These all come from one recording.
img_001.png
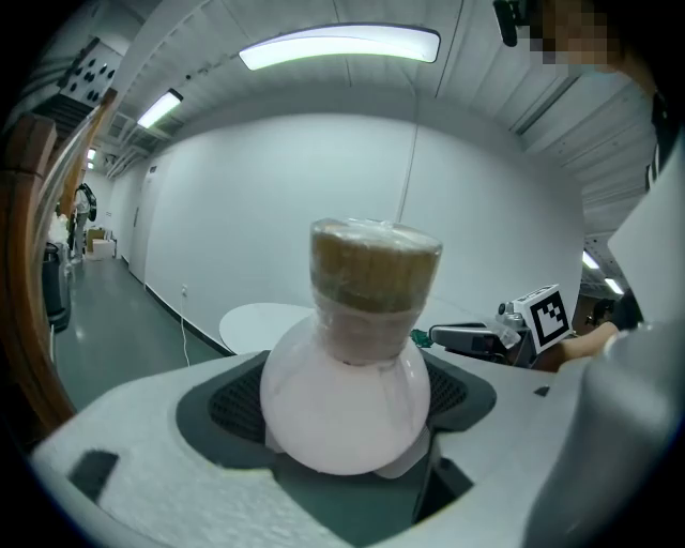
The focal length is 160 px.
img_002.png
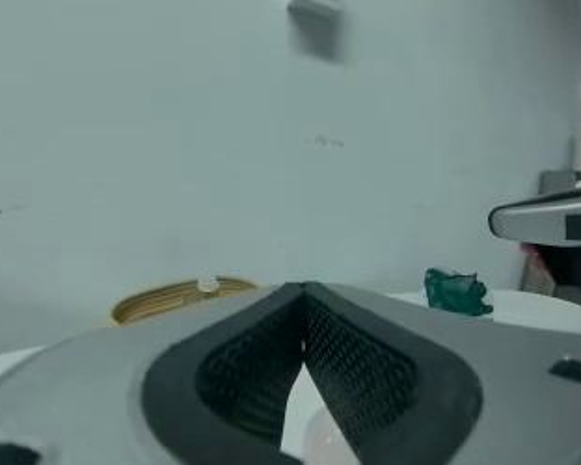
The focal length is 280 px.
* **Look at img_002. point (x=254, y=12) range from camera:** 345 millimeters
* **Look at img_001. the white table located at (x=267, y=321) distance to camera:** 678 millimeters
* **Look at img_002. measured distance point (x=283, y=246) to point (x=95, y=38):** 443 millimeters
